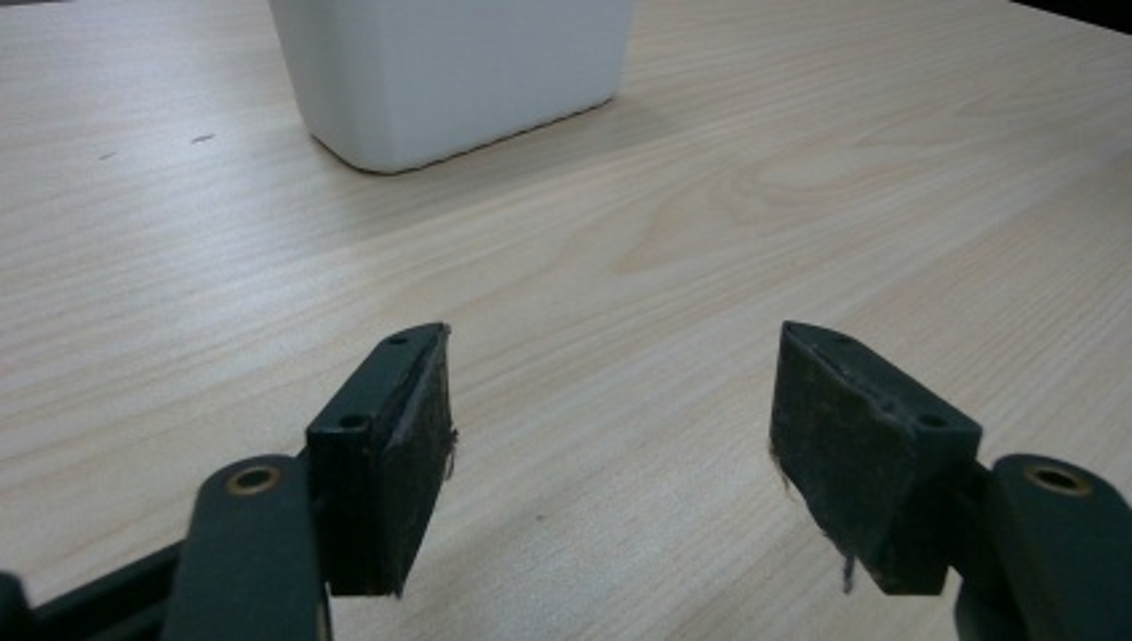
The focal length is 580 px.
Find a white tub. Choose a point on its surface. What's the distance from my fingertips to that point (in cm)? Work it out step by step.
Where the fingertips would meet: at (615, 359), depth: about 11.4 cm
White tub: at (455, 73), depth: about 20.4 cm
Ahead = object depth - fingertip depth = 20.4 - 11.4 = 9.0 cm
Right of the fingertips: about -4.9 cm
Down from the fingertips: about -9.5 cm
Total distance = sqrt(ahead^2 + right^2 + down^2) = sqrt(9.0^2 + (-4.9)^2 + (-9.5)^2) = 14.0 cm
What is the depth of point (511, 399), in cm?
15.1
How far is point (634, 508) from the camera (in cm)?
13.2
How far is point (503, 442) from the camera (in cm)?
14.2
